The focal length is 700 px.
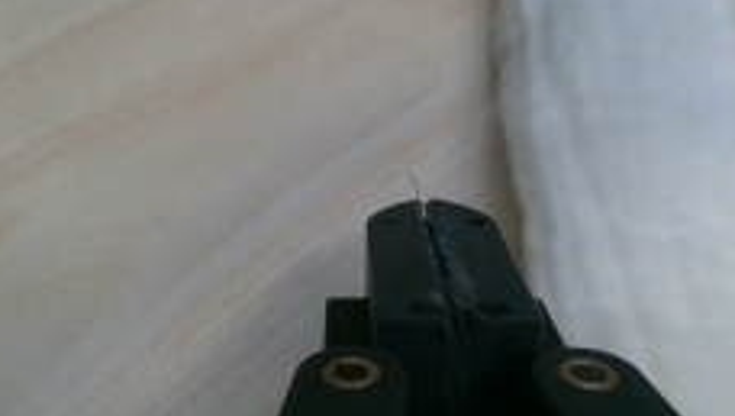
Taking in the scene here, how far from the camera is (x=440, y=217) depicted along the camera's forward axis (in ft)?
0.319

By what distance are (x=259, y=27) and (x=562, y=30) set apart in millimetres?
64

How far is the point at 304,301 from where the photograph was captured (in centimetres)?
12.3

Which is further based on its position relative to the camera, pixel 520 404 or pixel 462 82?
pixel 462 82

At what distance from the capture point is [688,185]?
133 mm

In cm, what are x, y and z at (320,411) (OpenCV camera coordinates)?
(-0.4, 1.9, 6.7)

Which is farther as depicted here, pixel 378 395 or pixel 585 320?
pixel 585 320

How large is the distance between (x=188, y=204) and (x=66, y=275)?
25mm

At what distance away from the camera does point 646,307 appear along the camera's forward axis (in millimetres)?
122

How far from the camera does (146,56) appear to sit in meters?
0.146

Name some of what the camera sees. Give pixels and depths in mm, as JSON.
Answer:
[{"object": "cloth", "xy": [710, 72], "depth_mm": 144}]

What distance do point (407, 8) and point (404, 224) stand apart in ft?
0.237

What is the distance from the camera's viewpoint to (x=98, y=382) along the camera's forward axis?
0.117 metres

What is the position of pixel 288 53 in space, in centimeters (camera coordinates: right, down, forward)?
(-1.6, -3.2, 14.7)

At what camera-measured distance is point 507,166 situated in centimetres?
13.5

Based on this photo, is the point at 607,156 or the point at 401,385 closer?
the point at 401,385

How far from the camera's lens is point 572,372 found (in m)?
0.074

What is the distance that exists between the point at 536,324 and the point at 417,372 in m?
0.014
